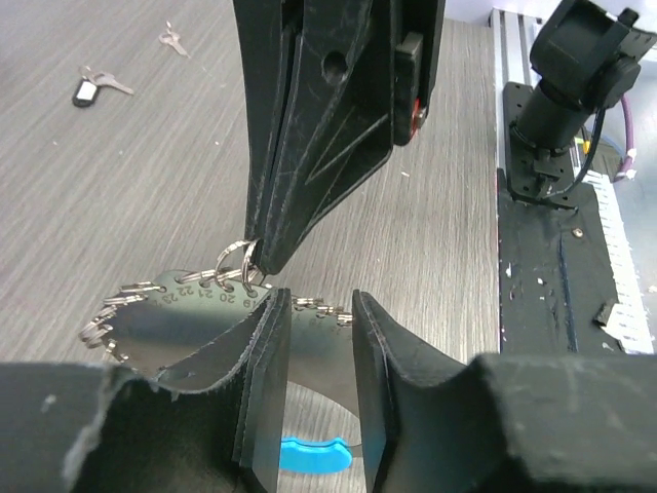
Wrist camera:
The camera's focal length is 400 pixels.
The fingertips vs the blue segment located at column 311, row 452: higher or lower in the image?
Higher

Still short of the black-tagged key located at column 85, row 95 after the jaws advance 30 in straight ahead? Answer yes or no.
No

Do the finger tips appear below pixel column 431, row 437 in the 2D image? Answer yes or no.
No

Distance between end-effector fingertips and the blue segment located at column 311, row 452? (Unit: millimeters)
Approximately 124 mm

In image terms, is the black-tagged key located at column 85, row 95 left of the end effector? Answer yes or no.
Yes

